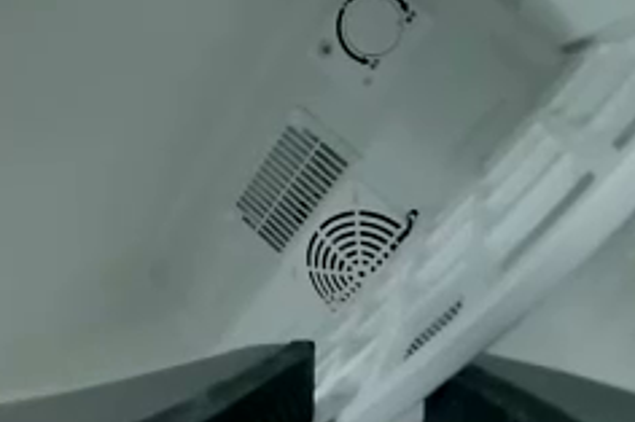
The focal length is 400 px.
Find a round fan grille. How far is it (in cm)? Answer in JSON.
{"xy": [353, 240], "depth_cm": 25.4}
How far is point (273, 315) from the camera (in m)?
0.293
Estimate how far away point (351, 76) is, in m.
0.239
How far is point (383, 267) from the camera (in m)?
0.249
